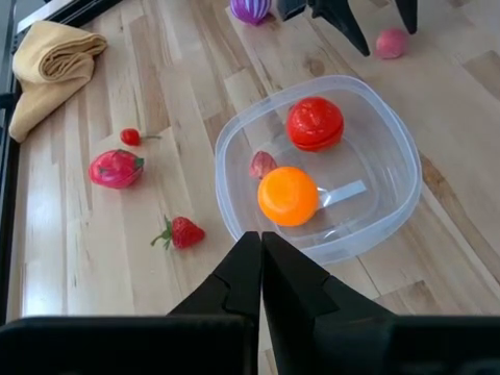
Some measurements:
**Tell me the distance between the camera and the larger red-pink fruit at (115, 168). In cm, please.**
39

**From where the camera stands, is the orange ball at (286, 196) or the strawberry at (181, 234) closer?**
orange ball

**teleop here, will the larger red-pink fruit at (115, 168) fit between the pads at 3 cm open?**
No

